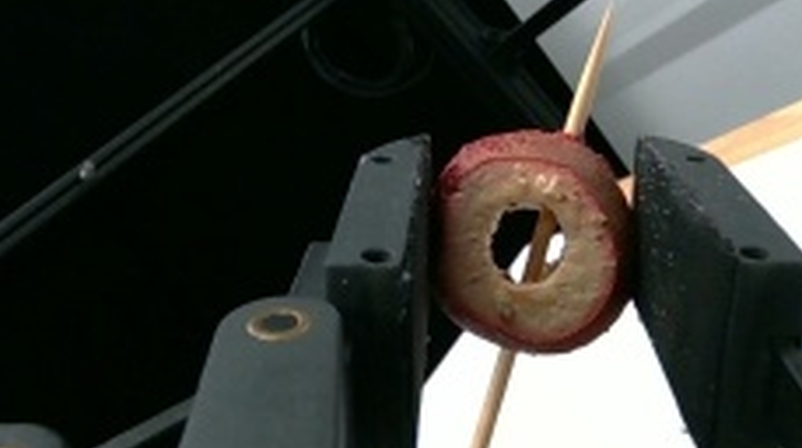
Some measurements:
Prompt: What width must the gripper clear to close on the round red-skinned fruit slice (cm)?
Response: 2.6

